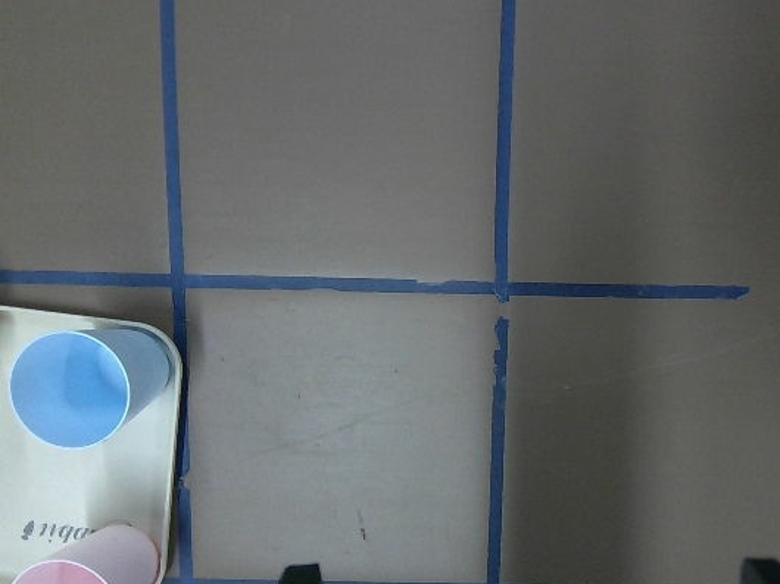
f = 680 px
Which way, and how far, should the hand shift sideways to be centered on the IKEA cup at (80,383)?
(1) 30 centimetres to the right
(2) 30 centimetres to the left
(2)
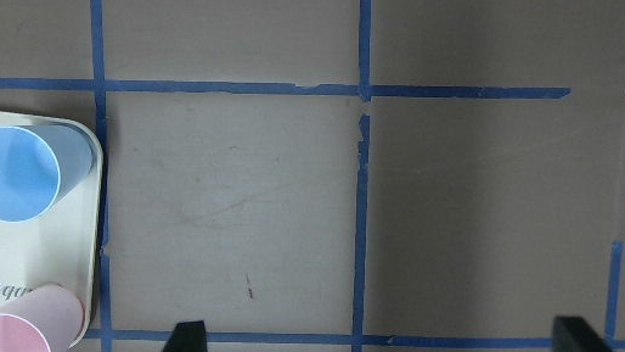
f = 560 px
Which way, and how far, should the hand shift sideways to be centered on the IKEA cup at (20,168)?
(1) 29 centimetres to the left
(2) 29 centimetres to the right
(1)
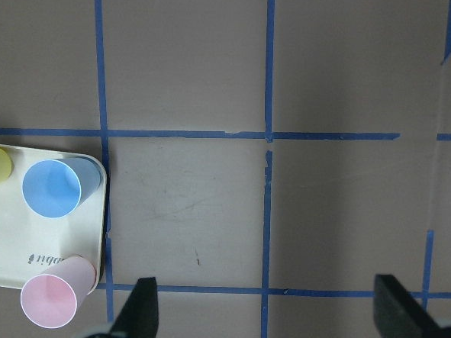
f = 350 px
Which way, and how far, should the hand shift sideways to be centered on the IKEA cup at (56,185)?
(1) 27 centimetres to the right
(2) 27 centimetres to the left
(2)
